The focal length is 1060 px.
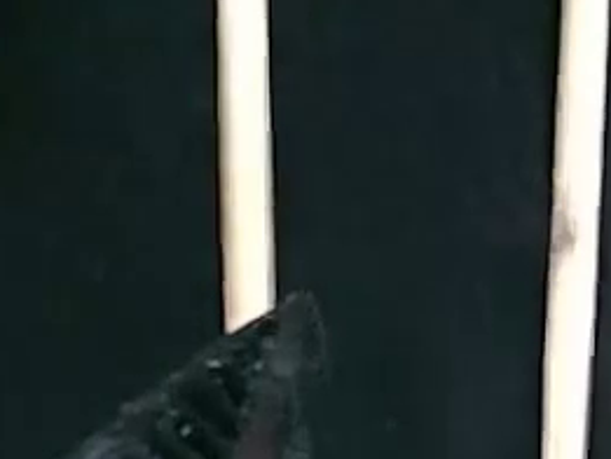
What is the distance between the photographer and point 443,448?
5.58 inches

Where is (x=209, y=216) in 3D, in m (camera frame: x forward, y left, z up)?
(0.140, 0.012, 0.002)

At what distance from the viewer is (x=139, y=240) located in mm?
140

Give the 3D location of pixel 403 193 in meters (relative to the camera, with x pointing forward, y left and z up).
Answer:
(0.139, -0.013, 0.005)

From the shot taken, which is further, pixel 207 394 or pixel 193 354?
pixel 193 354

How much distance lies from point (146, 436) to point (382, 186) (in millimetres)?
48

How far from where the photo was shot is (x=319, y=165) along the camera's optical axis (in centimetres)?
13.9

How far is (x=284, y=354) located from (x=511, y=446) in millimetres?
39

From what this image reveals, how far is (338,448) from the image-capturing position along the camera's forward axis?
5.60 inches

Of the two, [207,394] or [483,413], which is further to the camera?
[483,413]

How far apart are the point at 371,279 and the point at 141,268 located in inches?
1.17

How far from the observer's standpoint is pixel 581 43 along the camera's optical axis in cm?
13.5

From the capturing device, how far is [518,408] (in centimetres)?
14.1

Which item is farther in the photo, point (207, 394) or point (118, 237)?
point (118, 237)

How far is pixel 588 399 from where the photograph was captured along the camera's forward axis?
140mm

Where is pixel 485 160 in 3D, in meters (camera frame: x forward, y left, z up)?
(0.138, -0.024, 0.009)

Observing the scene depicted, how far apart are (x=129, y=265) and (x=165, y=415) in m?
0.036

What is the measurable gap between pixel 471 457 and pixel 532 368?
0.047ft

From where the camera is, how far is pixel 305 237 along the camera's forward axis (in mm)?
140

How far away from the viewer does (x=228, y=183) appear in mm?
138

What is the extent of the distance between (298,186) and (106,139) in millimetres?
25
